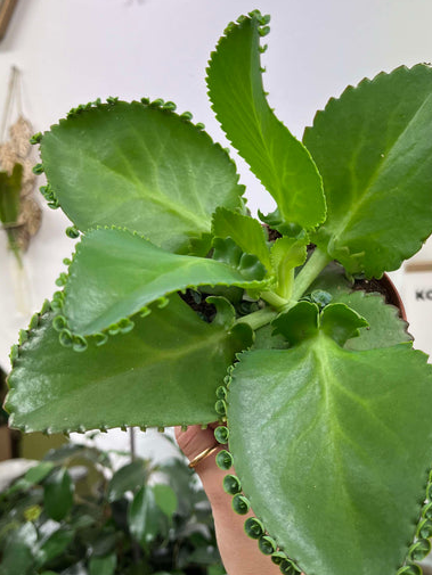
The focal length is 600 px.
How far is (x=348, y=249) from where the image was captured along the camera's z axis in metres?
0.40

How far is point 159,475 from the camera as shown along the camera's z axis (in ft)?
3.69

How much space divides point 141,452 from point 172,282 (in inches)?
48.6

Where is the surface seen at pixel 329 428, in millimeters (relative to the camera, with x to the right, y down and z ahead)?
(55, 69, 290)

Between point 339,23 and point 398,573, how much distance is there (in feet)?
3.80

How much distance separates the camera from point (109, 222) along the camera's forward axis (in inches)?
15.8

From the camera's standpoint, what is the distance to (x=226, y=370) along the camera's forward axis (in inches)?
14.0

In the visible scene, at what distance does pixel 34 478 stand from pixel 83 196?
0.77 m

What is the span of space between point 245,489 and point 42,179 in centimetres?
136

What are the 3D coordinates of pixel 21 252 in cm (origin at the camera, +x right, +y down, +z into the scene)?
(-48, -9, 152)

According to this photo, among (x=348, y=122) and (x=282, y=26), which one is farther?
(x=282, y=26)

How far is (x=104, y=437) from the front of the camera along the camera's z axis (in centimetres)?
148

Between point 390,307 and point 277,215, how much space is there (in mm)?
107

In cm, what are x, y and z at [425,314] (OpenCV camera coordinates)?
(40, 5, 115)

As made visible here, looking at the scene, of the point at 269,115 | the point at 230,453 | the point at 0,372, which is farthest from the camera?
the point at 0,372

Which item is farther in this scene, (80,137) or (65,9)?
(65,9)

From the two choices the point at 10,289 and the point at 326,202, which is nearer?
the point at 326,202

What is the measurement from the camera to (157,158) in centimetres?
41

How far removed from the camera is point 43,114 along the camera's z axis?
4.80 feet

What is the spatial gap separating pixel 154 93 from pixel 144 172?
3.26 ft

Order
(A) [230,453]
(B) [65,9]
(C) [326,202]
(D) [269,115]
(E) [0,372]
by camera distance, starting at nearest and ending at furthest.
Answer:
(A) [230,453], (D) [269,115], (C) [326,202], (B) [65,9], (E) [0,372]

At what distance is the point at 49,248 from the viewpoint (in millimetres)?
1508

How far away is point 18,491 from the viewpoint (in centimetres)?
126
